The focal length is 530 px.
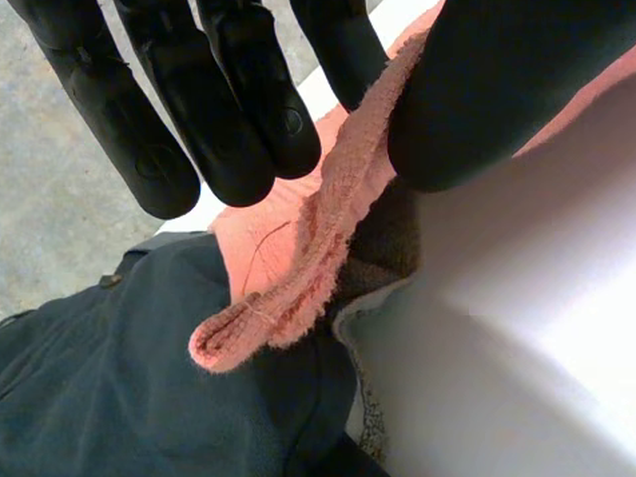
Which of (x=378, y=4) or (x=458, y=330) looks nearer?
(x=458, y=330)

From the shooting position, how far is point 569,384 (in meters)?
0.180

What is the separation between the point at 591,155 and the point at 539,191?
27 millimetres

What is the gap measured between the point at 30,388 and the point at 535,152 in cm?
27.9

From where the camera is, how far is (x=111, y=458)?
0.209m

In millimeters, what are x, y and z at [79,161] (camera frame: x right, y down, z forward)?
(-248, -81, 533)

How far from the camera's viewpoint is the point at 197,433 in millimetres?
176

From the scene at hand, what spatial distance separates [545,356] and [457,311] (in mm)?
41

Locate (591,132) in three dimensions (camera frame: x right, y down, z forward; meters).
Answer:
(0.124, -0.048, 0.239)

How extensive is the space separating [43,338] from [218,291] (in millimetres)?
217

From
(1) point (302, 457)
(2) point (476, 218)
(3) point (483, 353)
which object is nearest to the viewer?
(1) point (302, 457)

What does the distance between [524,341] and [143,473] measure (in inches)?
5.93

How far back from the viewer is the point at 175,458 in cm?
18.8

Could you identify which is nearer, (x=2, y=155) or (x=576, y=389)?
(x=576, y=389)

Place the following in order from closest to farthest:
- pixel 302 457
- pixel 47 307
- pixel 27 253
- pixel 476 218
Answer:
1. pixel 302 457
2. pixel 476 218
3. pixel 47 307
4. pixel 27 253

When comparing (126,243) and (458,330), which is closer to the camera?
(458,330)

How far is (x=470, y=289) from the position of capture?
0.740ft

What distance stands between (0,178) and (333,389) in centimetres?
47.1

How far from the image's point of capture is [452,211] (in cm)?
26.0

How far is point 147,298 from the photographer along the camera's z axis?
239 millimetres

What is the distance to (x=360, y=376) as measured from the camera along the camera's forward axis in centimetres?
21.2

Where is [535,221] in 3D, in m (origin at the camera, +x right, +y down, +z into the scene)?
(0.093, -0.008, 0.228)

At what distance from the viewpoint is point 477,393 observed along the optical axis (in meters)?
0.195
